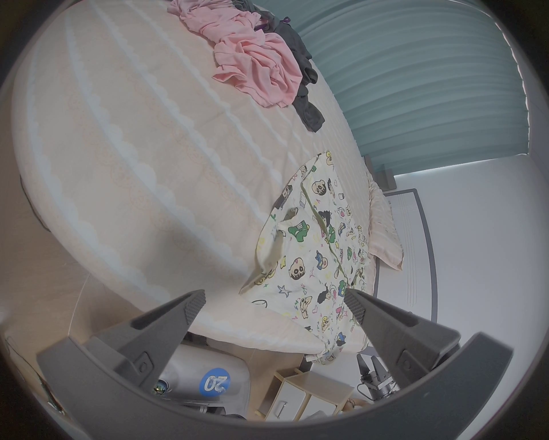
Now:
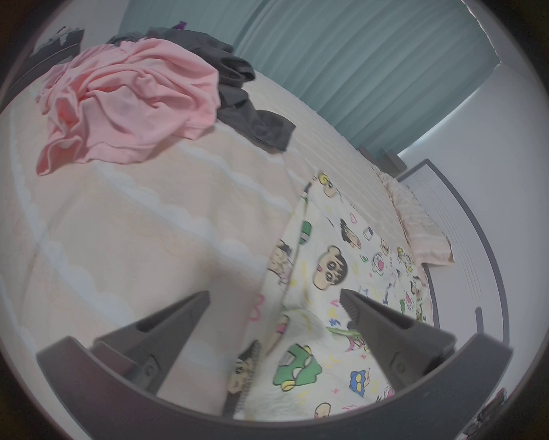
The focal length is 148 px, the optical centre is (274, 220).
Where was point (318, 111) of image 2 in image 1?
[344, 111]
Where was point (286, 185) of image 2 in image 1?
[311, 147]
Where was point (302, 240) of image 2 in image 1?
[312, 170]
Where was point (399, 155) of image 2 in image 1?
[395, 176]
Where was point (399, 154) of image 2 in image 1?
[395, 176]
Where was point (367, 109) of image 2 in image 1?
[385, 128]
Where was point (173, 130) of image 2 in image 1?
[279, 100]
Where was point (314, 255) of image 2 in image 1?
[314, 178]
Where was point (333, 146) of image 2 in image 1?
[342, 143]
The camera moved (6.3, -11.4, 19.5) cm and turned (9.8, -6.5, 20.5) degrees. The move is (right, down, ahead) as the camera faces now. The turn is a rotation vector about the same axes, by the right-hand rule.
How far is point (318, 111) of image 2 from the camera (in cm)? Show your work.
Same point in image 1: (344, 111)
Lens distortion: too large to triangulate
Depth ≈ 106.8 cm
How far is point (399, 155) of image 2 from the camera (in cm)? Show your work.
Same point in image 1: (395, 176)
Lens distortion: too large to triangulate
Depth ≈ 118.7 cm
